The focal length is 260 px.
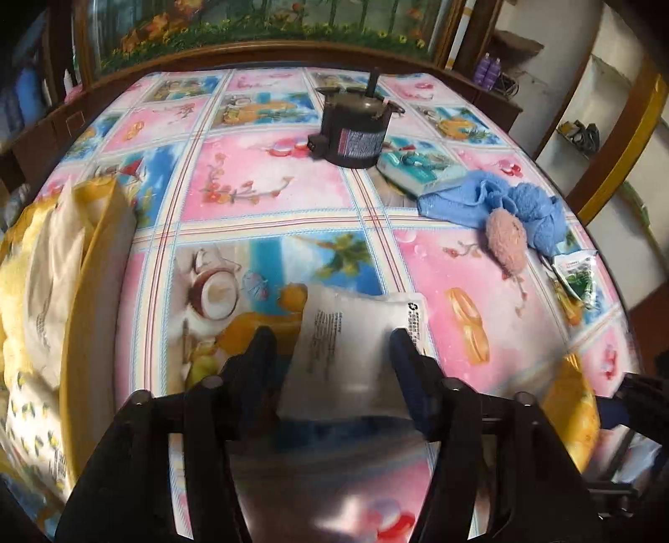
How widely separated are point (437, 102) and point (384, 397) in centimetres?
48.2

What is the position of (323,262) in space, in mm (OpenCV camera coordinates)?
(-5, -7, 152)

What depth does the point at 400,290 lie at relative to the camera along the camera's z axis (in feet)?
0.489

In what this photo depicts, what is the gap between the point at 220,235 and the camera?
15.2 cm

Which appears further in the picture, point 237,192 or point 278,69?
point 278,69

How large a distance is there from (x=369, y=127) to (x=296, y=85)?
0.253 meters

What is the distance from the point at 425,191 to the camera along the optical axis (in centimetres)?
18.2

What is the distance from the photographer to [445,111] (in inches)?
13.75

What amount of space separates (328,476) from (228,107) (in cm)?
37.1

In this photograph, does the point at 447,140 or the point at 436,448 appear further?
the point at 447,140

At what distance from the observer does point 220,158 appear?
196 mm

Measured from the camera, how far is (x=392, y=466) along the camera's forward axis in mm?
95

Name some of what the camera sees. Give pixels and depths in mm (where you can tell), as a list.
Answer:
- yellow box [88, 260]
- flat white packet [356, 346]: 120 mm
- green-white sachet [579, 271]
- black motor [356, 129]: 174 mm
- blue towel [502, 204]: 191 mm
- teal tissue pack [418, 167]: 187 mm

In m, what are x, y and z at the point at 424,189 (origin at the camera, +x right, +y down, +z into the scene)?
(0.070, -0.064, 0.179)

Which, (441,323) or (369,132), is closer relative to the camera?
(441,323)

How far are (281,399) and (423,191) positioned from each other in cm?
17.0

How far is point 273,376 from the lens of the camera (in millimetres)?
113

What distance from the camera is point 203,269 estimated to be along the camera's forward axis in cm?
13.7
